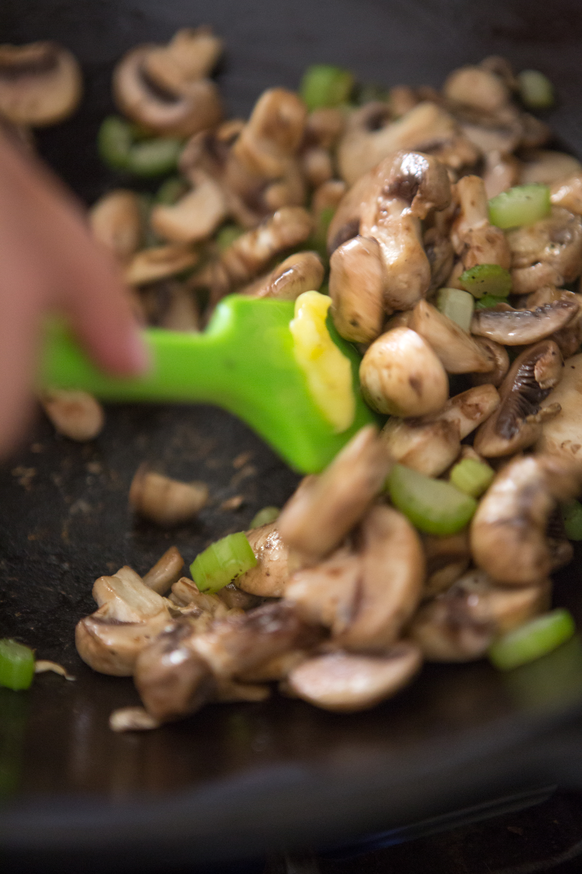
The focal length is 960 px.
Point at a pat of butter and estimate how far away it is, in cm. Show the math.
Pixel: (322, 361)
Edge pixels: (303, 293), (345, 429)
Apparent size = √((345 - 303)² + (429 - 293)²) = 142 px
True size ≈ 4.7 cm
Distance from the camera = focal length × true size / apparent size = 960 × 4.7 / 142 = 31.8 cm
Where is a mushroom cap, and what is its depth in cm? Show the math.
Pixel: (164, 99)
Edge pixels: (113, 76), (217, 122)
Apparent size = √((217 - 113)² + (122 - 76)²) = 114 px
True size ≈ 5.3 cm
Distance from the camera = focal length × true size / apparent size = 960 × 5.3 / 114 = 44.6 cm
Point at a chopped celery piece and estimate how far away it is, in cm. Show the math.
Pixel: (429, 502)
Edge pixels: (388, 479), (468, 522)
Apparent size = √((468 - 388)² + (522 - 479)²) = 91 px
True size ≈ 2.7 cm
Distance from the camera = focal length × true size / apparent size = 960 × 2.7 / 91 = 28.5 cm
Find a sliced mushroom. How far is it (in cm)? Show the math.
Pixel: (364, 584)
Edge pixels: (326, 626), (413, 529)
Apparent size = √((413 - 326)² + (626 - 529)²) = 130 px
True size ≈ 3.6 cm
Distance from the camera = focal length × true size / apparent size = 960 × 3.6 / 130 = 26.6 cm
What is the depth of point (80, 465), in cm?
40.6
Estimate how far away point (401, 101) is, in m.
0.420
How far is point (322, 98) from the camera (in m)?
0.442
